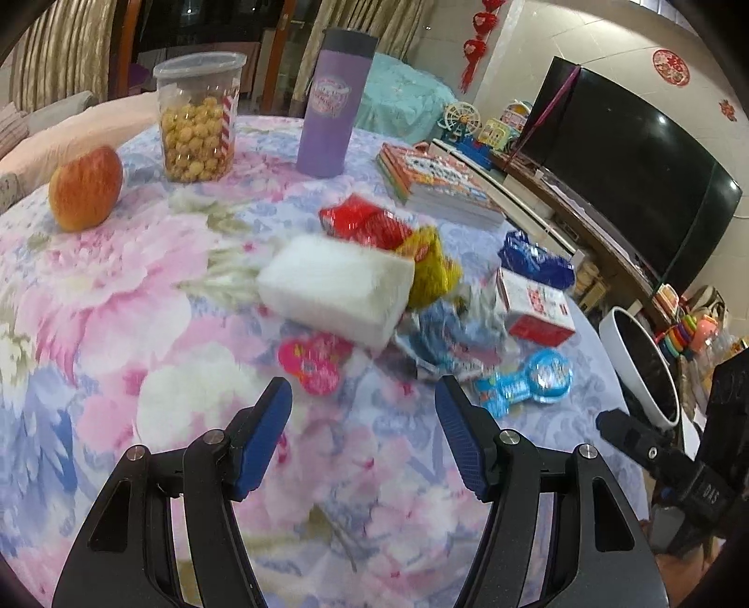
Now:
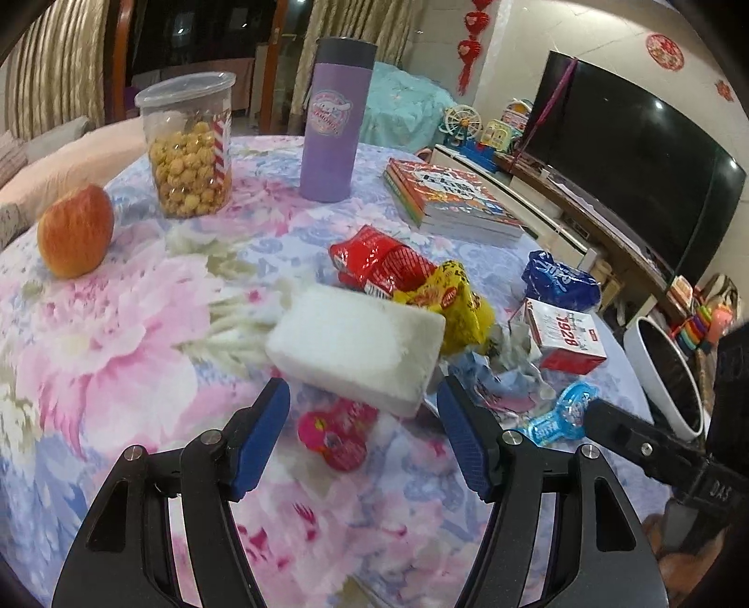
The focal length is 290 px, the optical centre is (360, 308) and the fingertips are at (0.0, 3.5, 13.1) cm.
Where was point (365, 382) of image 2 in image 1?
[340, 307]
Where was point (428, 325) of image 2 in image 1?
[399, 267]
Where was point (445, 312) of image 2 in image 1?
[418, 265]
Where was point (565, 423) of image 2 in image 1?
[533, 383]
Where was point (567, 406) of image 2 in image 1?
[535, 369]
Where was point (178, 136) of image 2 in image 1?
[188, 108]
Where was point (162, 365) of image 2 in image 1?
[160, 300]
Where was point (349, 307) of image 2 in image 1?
[332, 251]
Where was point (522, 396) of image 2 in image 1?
[487, 349]
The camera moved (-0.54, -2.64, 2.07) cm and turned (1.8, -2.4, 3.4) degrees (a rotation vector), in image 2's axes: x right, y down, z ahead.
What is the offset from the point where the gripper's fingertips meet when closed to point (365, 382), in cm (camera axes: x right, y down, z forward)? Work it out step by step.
Same point in image 1: (340, 307)
Lens distortion: small
Corrected for the turn = (340, 307) rotated by (-1.8, 2.4, -3.4) degrees = (352, 317)
Parallax in y = 317 - 382 = -65 px
Pixels from centre = 317 - 308 = 9 px
Depth = (focal length * move down - pixels from centre * move ahead) / parallax = (290 * (-2.64) - 9 * 2.07) / (-65) = (-765.6 - 18.63) / (-65) = -784.23 / (-65) = 12.1 cm
Right of the camera = (x - centre x) * depth / focal length = (365 - 360) * 12.1 / 290 = 0.2 cm
Down from the camera = (y - centre y) * depth / focal length = (382 - 308) * 12.1 / 290 = 3.1 cm
Offset = (right, down, depth) - fingertips = (0.2, 3.1, 12.1) - (0.0, 3.5, 13.1) = (0.2, -0.4, -1.0) cm
Would closing now pinch that exact spot? yes
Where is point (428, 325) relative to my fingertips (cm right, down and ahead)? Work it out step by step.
Same point in image 1: (399, 267)
Lens distortion: small
Corrected for the turn = (399, 267) rotated by (-1.8, 2.4, -3.4) degrees = (409, 273)
Parallax in y = 273 - 325 = -52 px
Pixels from centre = 273 - 308 = -35 px
Depth = (focal length * move down - pixels from centre * move ahead) / parallax = (290 * (-2.64) - (-35) * 2.07) / (-52) = (-765.6 - (-72.45)) / (-52) = -693.15 / (-52) = 13.3 cm
Right of the camera = (x - centre x) * depth / focal length = (428 - 360) * 13.3 / 290 = 3.1 cm
Down from the camera = (y - centre y) * depth / focal length = (325 - 308) * 13.3 / 290 = 0.8 cm
Offset = (right, down, depth) - fingertips = (3.1, 0.8, 13.3) - (0.0, 3.5, 13.1) = (3.1, -2.7, 0.2) cm
Would closing now pinch that exact spot? no
